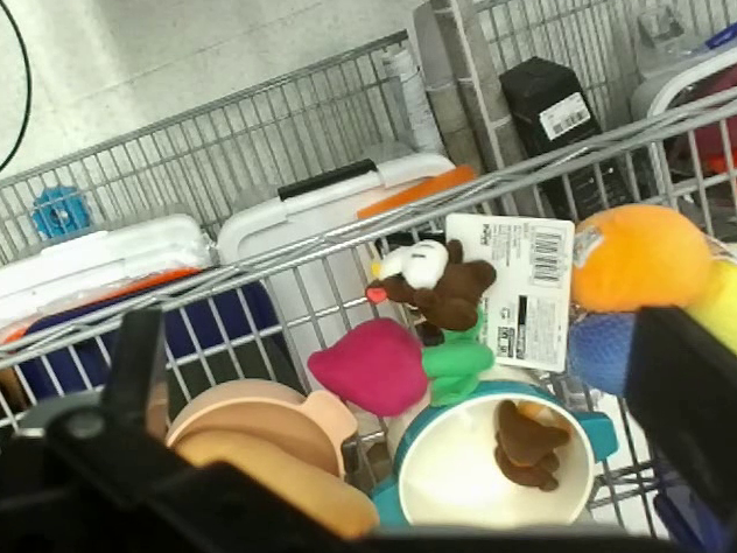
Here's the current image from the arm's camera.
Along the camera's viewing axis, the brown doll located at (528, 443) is 60.2 centimetres out.
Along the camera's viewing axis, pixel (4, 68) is 115.5 centimetres out.
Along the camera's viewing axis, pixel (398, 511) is 56.9 centimetres out.
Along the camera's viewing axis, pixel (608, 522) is 68.6 centimetres out.
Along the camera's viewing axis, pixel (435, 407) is 56.6 centimetres out.
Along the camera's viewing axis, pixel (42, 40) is 115.0 centimetres out.
